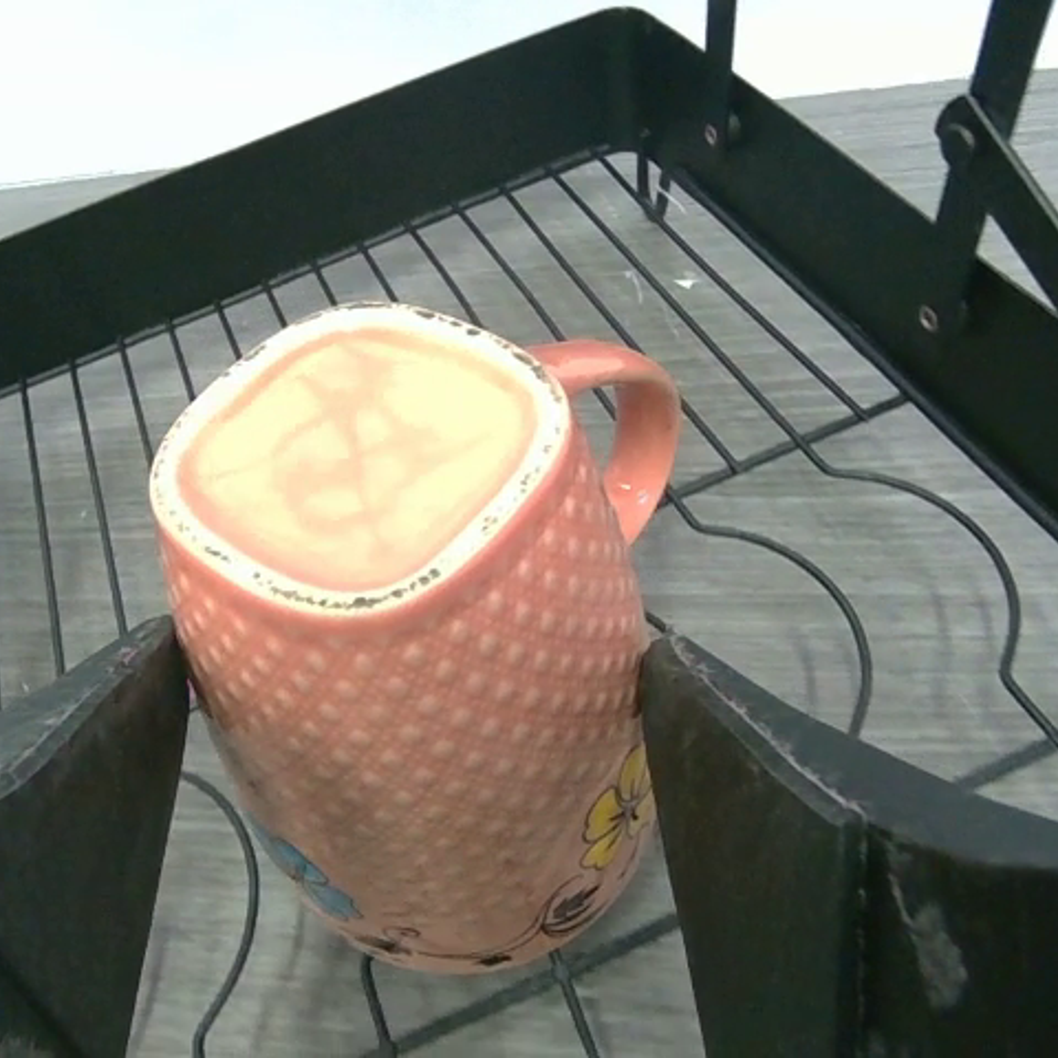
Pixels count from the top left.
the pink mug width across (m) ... 0.07
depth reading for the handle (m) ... 0.16
